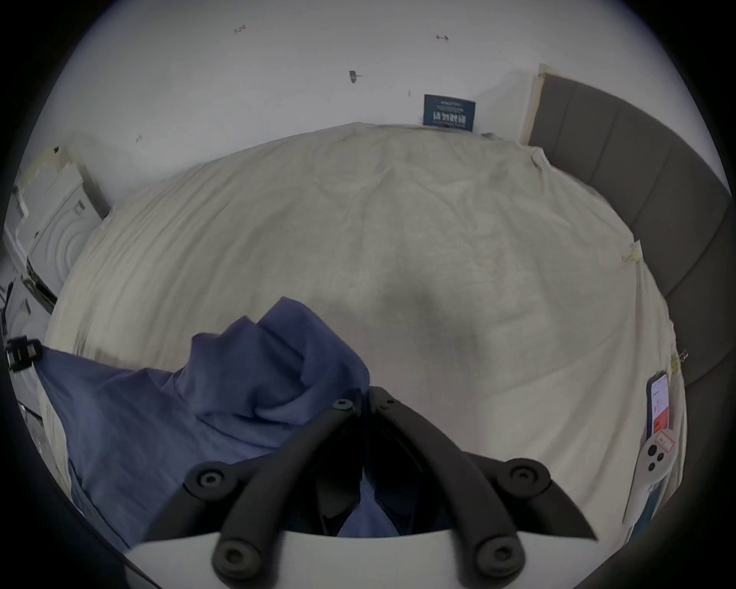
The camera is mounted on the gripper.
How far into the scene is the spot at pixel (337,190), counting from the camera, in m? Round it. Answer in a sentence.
In camera coordinates, the spot at pixel (337,190) has a depth of 0.29 meters.

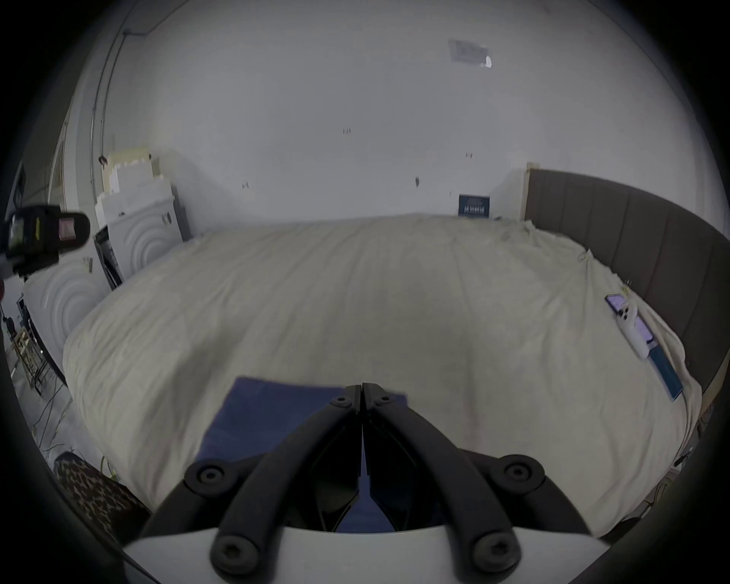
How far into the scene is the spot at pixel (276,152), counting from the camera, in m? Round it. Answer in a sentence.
In camera coordinates, the spot at pixel (276,152) has a depth of 0.96 meters.

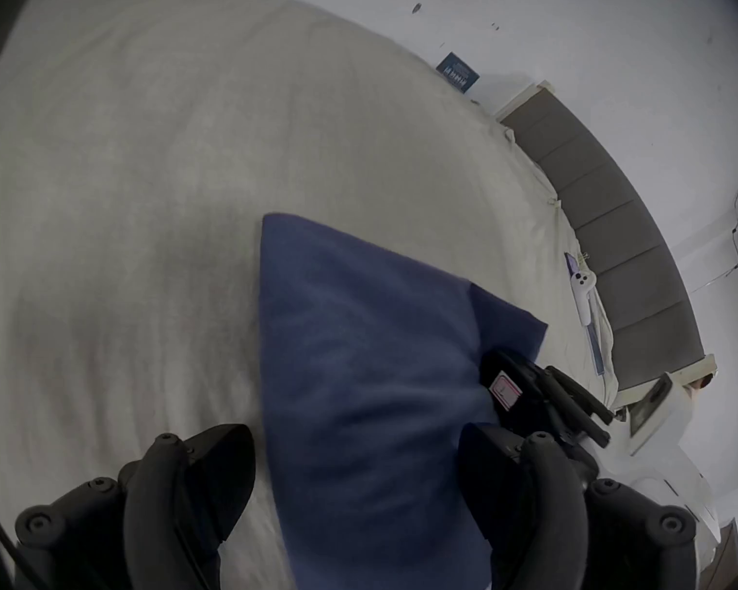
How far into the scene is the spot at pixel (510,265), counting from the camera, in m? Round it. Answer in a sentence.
In camera coordinates, the spot at pixel (510,265) has a depth of 0.32 meters.

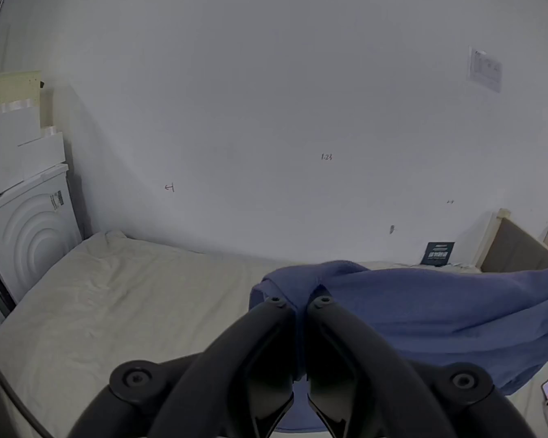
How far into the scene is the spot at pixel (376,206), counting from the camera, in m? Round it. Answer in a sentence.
In camera coordinates, the spot at pixel (376,206) has a depth of 0.89 meters.

